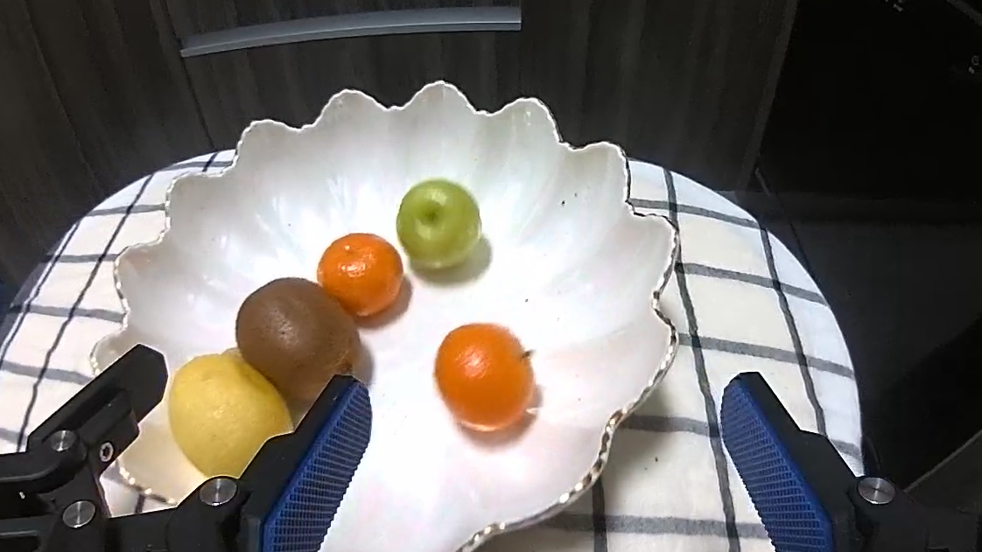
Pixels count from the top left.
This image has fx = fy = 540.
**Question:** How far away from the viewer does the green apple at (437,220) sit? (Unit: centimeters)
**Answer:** The depth is 28 centimeters.

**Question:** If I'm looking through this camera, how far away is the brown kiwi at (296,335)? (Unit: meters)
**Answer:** Roughly 0.22 meters from the viewpoint.

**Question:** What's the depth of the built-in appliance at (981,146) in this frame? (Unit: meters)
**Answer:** Looks like 0.35 meters.

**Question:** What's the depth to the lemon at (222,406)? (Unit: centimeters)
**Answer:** It's 18 centimeters away.

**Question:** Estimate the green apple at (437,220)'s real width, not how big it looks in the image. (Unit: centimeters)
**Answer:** About 5 centimeters.

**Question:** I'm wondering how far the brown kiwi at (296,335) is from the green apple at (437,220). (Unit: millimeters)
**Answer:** Just about 97 millimeters.

